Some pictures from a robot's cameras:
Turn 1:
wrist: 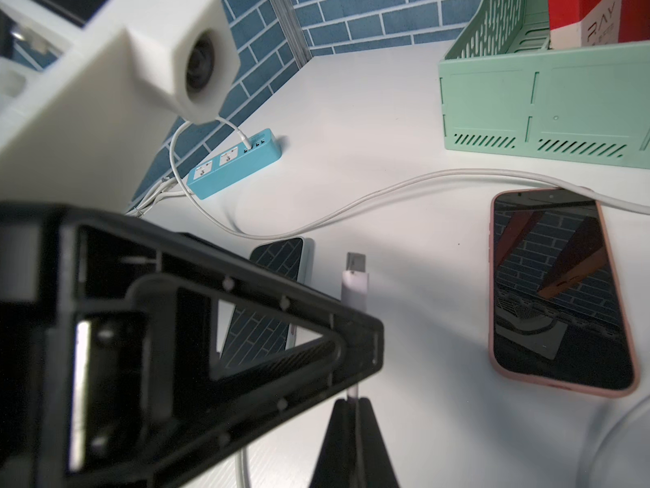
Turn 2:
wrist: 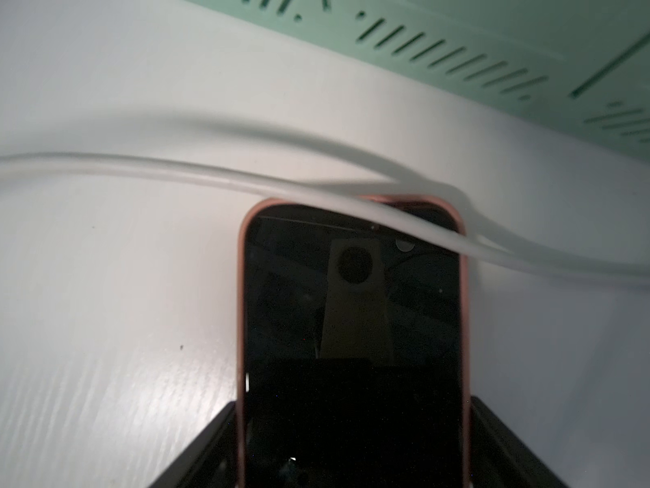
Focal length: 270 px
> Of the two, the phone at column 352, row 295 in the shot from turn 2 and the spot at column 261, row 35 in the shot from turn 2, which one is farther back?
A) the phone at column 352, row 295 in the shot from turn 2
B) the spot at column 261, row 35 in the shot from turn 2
B
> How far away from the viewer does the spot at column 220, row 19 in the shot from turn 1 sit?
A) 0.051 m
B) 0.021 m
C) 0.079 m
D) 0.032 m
C
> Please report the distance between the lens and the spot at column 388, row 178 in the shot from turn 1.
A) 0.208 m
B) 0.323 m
B
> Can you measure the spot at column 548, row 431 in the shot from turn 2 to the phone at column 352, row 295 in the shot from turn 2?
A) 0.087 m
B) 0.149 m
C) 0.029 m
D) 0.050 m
A
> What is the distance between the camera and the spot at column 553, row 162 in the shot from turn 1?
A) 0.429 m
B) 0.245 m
B
